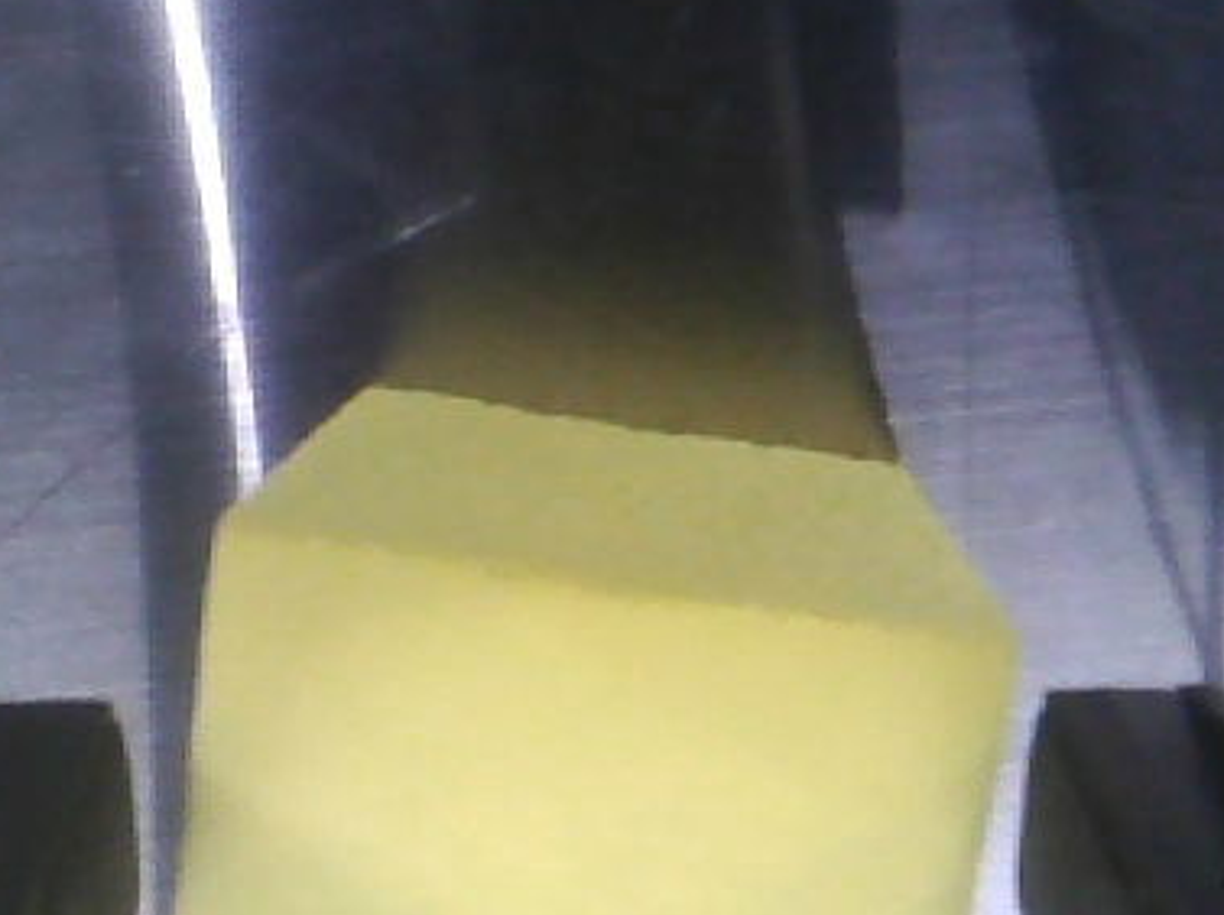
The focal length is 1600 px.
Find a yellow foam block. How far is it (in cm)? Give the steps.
Position in the image: (599, 731)
Opposite edges: (192, 785), (973, 870)
Apparent size = √((973 − 192)² + (870 − 785)²) = 786 px
Physical size ≈ 5.7 cm
Distance = focal length × physical size ÷ apparent size = 1600 × 5.7 ÷ 786 = 11.6 cm
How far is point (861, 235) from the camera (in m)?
0.166
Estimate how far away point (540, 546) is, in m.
0.122
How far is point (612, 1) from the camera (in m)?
0.163
